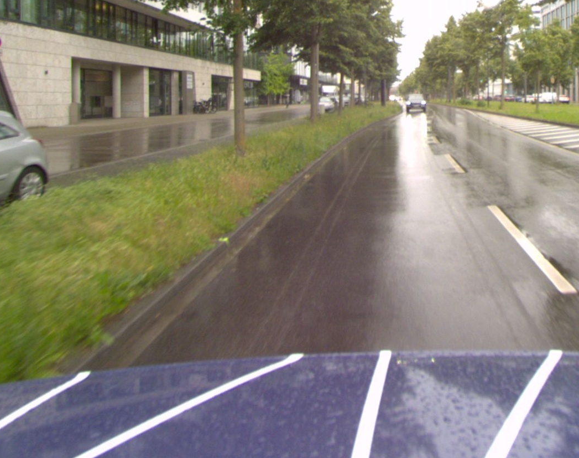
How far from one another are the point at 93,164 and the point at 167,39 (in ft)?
85.6

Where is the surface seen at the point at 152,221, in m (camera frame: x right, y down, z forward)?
(-1.39, -0.13, 5.89)

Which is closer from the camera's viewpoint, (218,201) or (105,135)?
(218,201)

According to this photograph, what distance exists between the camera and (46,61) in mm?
24968

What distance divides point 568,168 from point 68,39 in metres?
24.8

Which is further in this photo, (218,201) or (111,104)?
(111,104)

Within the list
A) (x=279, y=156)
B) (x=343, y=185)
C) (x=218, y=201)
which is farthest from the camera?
(x=279, y=156)

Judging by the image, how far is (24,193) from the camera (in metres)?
7.69

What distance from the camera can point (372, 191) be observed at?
8.46 metres

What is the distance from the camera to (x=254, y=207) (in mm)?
7215

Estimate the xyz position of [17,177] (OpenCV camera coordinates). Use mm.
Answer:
(-3462, -753, 7468)

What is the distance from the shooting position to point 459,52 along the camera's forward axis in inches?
1768

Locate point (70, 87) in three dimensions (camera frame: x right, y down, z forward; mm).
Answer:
(-10734, -7176, 26892)

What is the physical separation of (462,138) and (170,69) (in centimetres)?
2647

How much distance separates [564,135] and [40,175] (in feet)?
55.1

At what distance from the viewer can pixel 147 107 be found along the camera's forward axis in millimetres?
35359

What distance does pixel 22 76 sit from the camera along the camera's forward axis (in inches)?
933

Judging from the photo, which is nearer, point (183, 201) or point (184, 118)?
point (183, 201)

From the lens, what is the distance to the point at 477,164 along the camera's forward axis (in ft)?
37.0

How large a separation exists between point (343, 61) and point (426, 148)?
13.3 m

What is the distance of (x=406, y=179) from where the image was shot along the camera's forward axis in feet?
32.6

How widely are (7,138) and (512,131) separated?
19117mm

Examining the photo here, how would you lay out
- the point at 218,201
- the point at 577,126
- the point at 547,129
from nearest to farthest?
the point at 218,201 < the point at 577,126 < the point at 547,129
